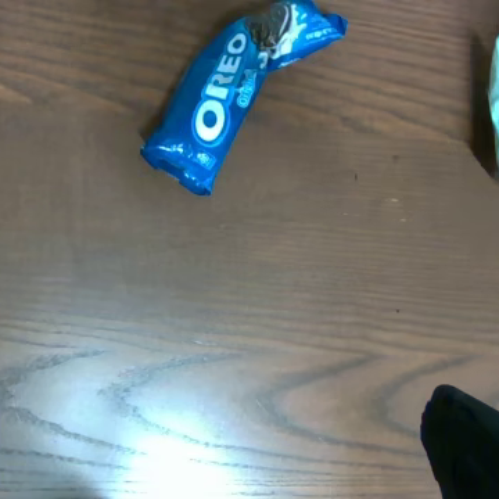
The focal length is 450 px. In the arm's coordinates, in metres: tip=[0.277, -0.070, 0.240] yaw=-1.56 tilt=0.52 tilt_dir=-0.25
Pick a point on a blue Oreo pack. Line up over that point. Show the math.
Blue Oreo pack: at (276, 36)
Where the gripper would land: (156, 307)
Offset right in the image ≈ 0.079 m
Offset up in the image ≈ 0.194 m
Image right, in the arm's axes = (cos(yaw), sin(yaw)) = (cos(-1.56), sin(-1.56)) = (0.011, -1.000)
Image up, in the arm's axes = (-sin(yaw), cos(yaw)) = (1.000, 0.011)
Move = offset right × image right + offset up × image up = 0.079 × (0.011, -1.000) + 0.194 × (1.000, 0.011) = (0.195, -0.077) m
Target = tip + move = (0.277, -0.070) + (0.195, -0.077) = (0.472, -0.147) m
Distance to move = √(0.195² + (-0.077)²) = 0.210 m
Lined up already (within 0.02 m)? 0.210 ≥ 0.02, so no
